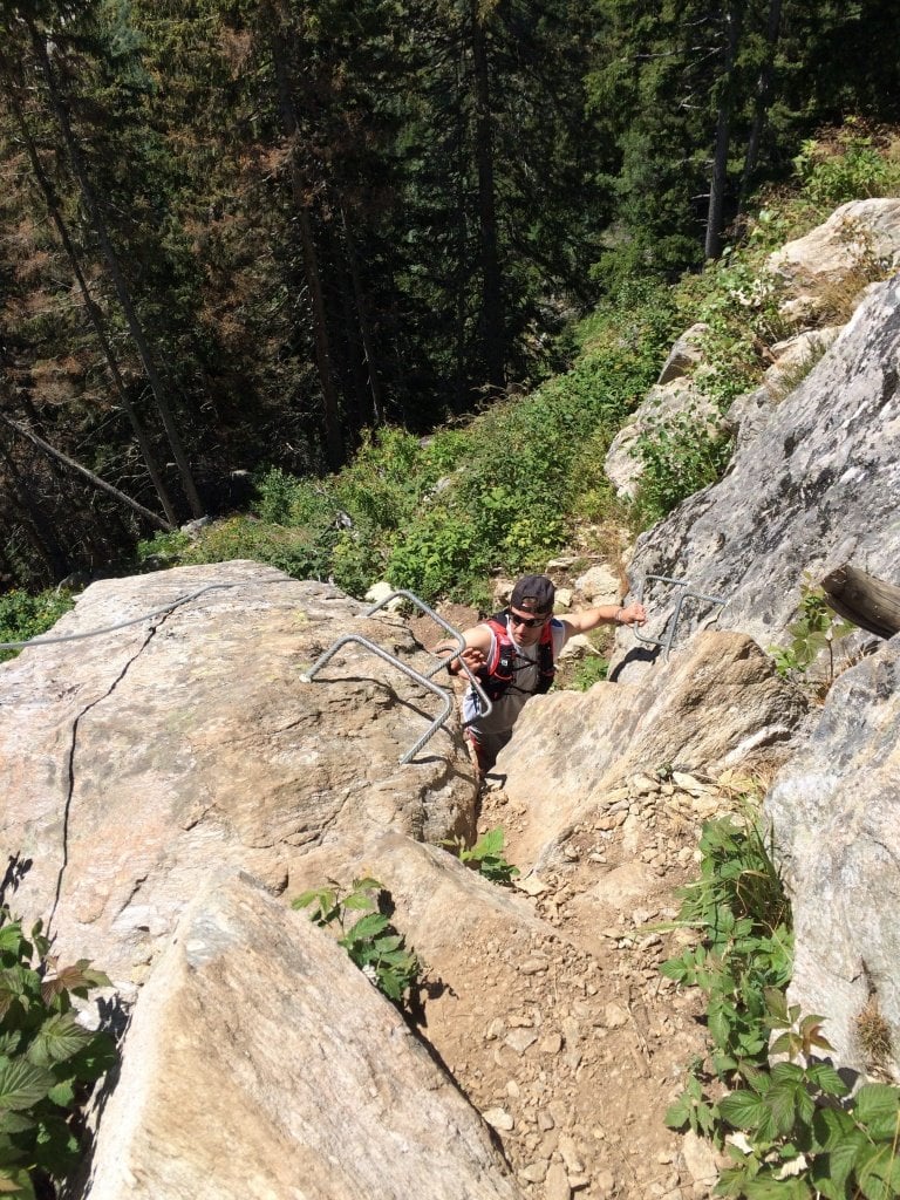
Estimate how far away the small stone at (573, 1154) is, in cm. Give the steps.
Edges: (561, 1133), (579, 1173)
True size ≈ 13.1 cm
Apparent size = √((579 − 561)² + (1173 − 1133)²) = 44 px
Focal length ≈ 780 px
Depth = focal length × true size / apparent size = 780 × 13.1 / 44 = 232.2 cm
